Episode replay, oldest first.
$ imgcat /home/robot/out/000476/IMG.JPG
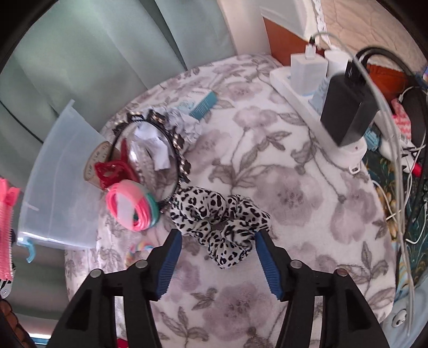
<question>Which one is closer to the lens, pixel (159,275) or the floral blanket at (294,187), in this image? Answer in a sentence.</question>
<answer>Pixel (159,275) is the nearer one.</answer>
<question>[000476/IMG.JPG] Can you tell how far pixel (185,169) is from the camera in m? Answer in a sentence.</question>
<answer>Pixel (185,169) sits about 0.170 meters away.</answer>
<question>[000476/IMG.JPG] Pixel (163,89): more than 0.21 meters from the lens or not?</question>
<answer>Yes</answer>
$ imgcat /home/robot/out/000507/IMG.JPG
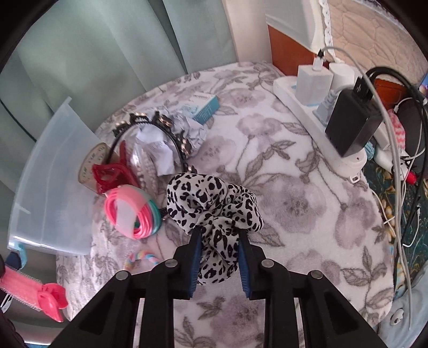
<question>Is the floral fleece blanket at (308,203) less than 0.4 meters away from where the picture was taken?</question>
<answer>Yes</answer>
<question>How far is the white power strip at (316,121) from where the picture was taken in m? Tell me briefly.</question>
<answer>Depth: 0.164 meters.</answer>
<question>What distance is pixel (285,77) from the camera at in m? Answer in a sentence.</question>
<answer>That's 0.206 meters.</answer>
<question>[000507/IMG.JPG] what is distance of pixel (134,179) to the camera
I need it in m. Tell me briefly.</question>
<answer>Maybe 0.185 meters.</answer>
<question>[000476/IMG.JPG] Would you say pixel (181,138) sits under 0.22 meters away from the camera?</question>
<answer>Yes</answer>
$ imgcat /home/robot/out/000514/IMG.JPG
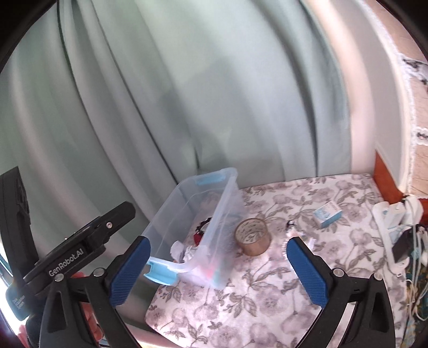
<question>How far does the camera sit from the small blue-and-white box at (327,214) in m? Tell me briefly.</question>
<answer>0.334 meters from the camera.</answer>
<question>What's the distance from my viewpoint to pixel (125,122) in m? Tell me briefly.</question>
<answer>About 0.412 meters from the camera.</answer>
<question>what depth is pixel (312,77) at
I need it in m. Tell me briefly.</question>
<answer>Depth: 0.265 meters.</answer>
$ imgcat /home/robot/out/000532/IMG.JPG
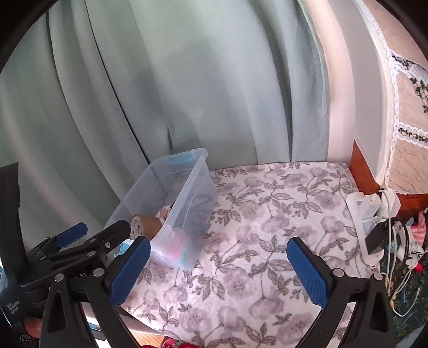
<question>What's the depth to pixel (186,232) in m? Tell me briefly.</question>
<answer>0.334 meters.</answer>
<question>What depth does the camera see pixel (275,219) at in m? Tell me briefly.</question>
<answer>About 0.383 meters from the camera.</answer>
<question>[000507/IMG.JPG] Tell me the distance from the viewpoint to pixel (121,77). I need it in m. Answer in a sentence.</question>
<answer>The depth is 0.278 meters.</answer>
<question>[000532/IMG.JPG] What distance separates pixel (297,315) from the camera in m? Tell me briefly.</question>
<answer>Depth: 0.204 meters.</answer>
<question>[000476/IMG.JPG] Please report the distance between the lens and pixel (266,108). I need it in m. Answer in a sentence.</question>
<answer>I'd say 0.210 meters.</answer>
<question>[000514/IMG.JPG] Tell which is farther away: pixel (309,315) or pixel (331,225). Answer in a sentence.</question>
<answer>Pixel (331,225) is further away.</answer>
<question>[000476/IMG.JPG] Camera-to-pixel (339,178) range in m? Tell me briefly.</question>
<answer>0.141 meters or so.</answer>
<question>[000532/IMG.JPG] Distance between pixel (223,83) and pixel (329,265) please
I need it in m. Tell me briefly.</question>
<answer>Looks like 0.482 meters.</answer>
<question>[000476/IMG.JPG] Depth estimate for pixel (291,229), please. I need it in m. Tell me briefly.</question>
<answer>Around 0.144 meters.</answer>
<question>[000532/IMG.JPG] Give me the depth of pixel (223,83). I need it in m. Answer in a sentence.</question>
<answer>Pixel (223,83) sits about 0.354 meters away.</answer>
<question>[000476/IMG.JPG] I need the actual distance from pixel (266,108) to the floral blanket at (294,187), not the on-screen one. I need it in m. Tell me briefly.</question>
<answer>Somewhere around 0.127 meters.</answer>
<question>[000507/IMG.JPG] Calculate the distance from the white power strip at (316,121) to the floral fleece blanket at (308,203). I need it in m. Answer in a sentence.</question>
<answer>My estimate is 0.104 meters.</answer>
